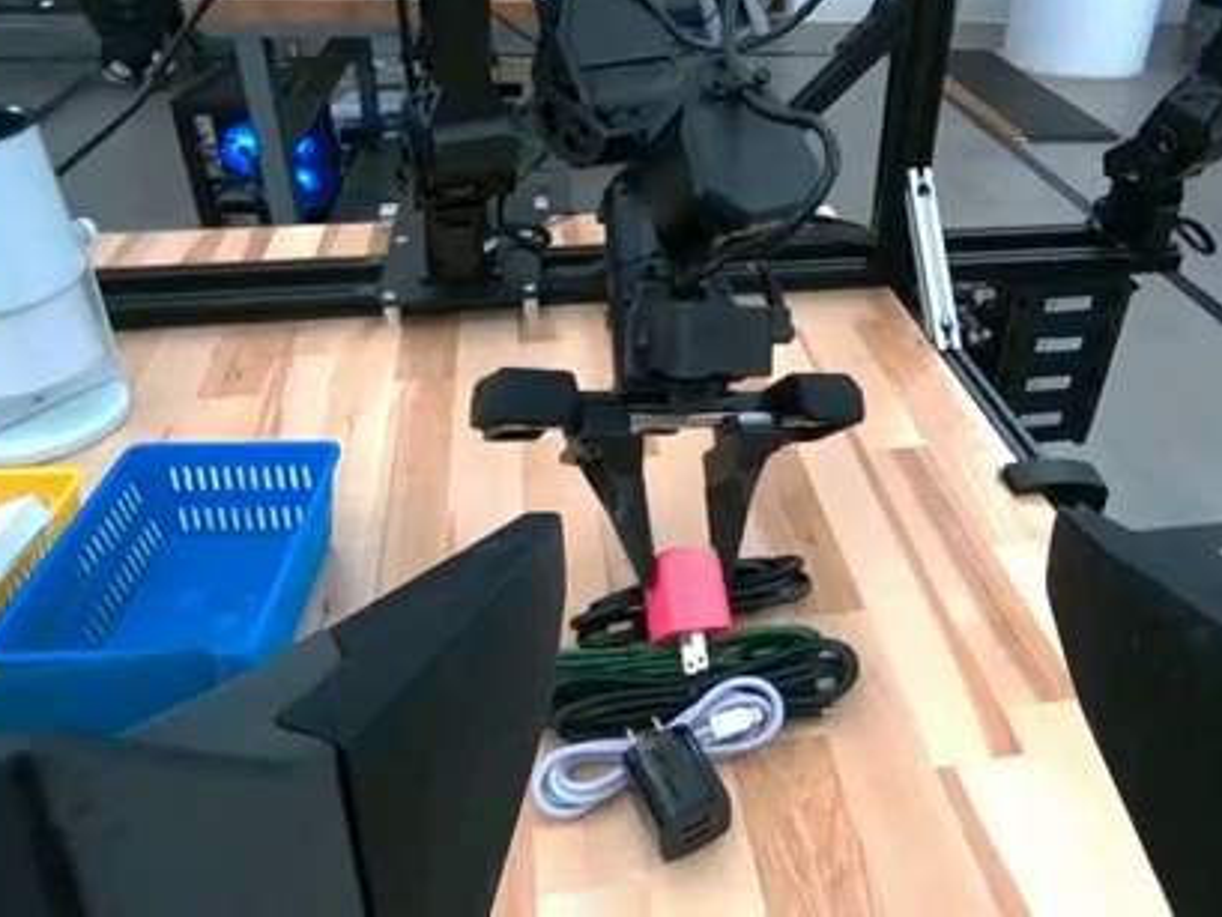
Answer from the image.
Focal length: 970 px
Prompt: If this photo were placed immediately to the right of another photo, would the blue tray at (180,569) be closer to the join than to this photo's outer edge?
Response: Yes.

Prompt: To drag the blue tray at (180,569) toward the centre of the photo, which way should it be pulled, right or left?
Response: Right.

